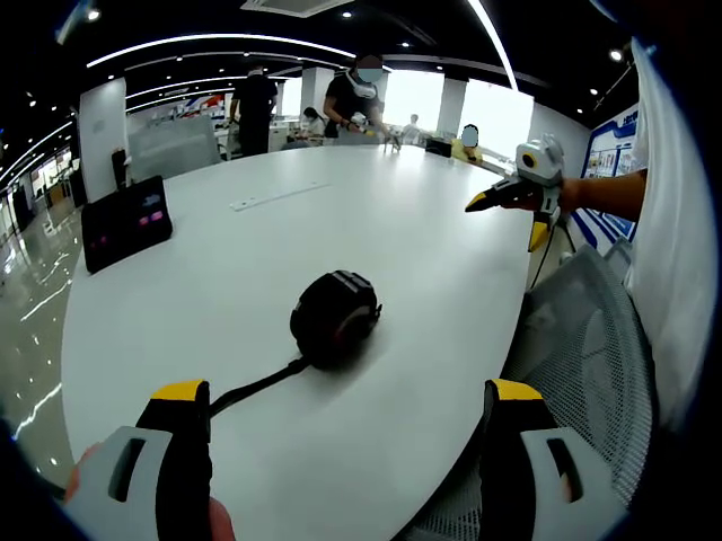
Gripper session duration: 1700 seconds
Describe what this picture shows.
A wide-angle view of a white table with a rounded black object and its strap on it, a dark tablet-like device to the left, and people in a bright office behind.

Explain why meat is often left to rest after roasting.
Resting lets the juices settle back through the meat, so less runs out when it is carved.

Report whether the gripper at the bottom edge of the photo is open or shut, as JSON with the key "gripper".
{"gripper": "open"}

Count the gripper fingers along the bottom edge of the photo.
There are two gripper fingers along the bottom edge.

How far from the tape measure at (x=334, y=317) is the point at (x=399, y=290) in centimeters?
17.3 centimeters

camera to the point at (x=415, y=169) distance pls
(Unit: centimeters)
107.0 centimeters

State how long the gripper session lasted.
1700 seconds

